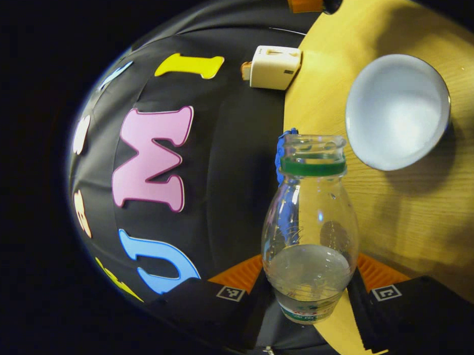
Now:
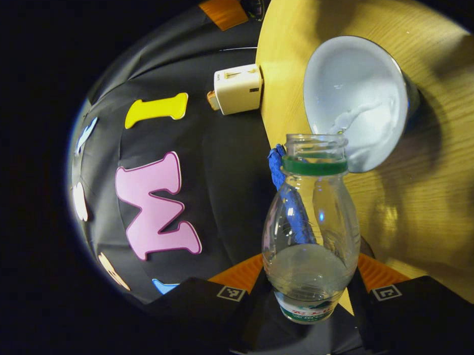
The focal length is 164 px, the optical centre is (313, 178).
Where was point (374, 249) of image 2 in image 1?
hidden
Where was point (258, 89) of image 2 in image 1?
[292, 72]
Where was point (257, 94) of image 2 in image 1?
[289, 76]
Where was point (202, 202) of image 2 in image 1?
[201, 161]
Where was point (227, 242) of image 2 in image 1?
[209, 209]
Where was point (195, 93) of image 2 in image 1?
[231, 59]
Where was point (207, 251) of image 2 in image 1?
[188, 211]
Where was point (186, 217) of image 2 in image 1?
[179, 172]
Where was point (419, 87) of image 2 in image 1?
[452, 117]
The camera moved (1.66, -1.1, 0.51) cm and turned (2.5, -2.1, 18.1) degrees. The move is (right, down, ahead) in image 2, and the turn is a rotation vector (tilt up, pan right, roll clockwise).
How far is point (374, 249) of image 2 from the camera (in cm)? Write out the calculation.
Match in image 1: hidden, so can't triangulate
Estimated depth ≈ 19.0 cm
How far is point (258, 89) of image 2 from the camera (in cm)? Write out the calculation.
Match in image 1: (292, 72)
Lens distortion: too large to triangulate
Estimated depth ≈ 40.7 cm
